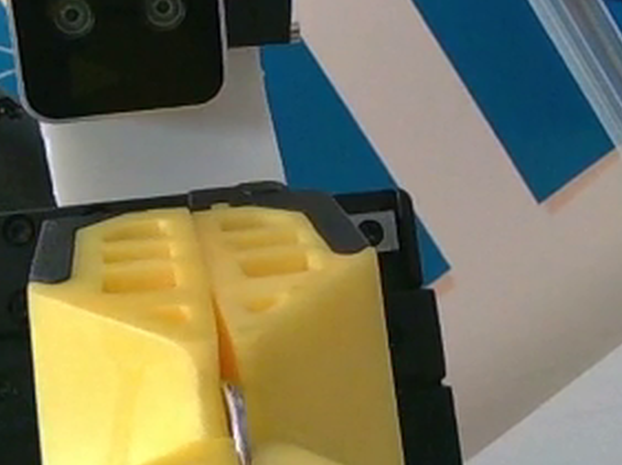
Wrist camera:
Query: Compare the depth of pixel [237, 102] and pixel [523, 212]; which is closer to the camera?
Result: Of pixel [237, 102] and pixel [523, 212], the one in front from the camera's view is pixel [237, 102].
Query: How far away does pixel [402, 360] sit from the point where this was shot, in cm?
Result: Seen from the camera, pixel [402, 360] lies at a depth of 18.0 cm.
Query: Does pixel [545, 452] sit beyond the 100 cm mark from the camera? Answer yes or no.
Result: No.
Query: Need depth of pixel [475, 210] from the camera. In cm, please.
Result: From the lens, pixel [475, 210] is about 85.1 cm away.
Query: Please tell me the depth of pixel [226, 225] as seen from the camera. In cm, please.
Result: From the lens, pixel [226, 225] is about 14.9 cm away.
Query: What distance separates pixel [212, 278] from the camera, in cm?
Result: Pixel [212, 278] has a depth from the camera of 12.0 cm.
